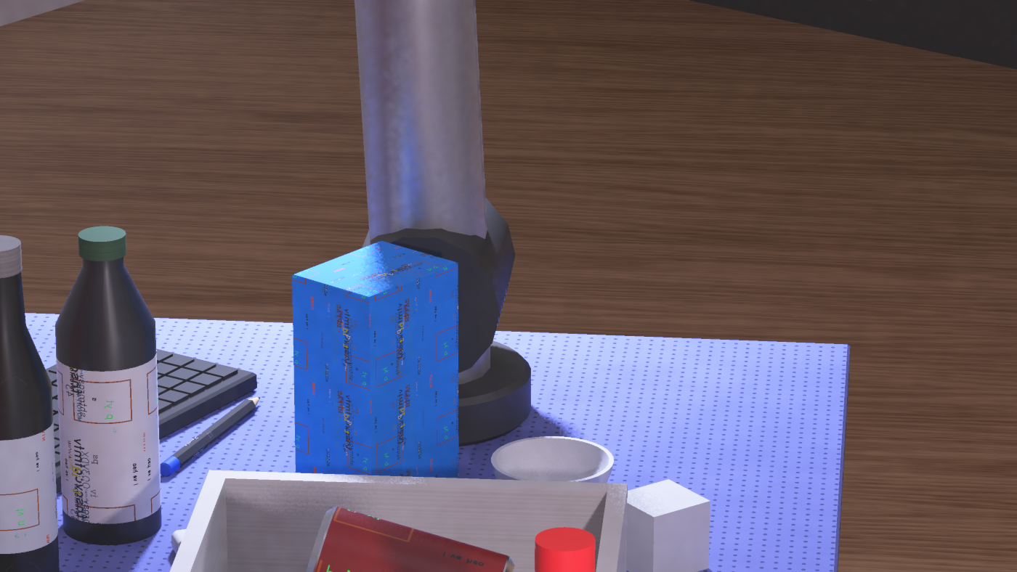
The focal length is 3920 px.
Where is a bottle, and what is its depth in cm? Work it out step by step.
Location: (107, 400)
Edge pixels: (102, 226), (112, 545)
Apparent size = sqrt((112 - 102)^2 + (545 - 226)^2) = 319 px
Actual size: about 20.7 cm
Distance = focal length * actual size / apparent size = 3920 * 20.7 / 319 = 254.4 cm
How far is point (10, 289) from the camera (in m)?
2.357
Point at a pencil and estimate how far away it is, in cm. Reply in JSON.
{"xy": [208, 437], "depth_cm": 265.8}
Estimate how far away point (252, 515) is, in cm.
242.6
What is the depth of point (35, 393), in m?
2.373
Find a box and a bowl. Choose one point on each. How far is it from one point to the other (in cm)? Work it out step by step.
Box: at (377, 364), depth: about 252.0 cm
Bowl: at (553, 460), depth: about 260.1 cm
Offset in the image plane: about 13.1 cm
Depth offset = 260.1 - 252.0 = 8.1 cm
Straight-line distance = sqrt(offset in the image plane^2 + depth offset^2) = sqrt(13.1^2 + 8.1^2) = 15.4 cm
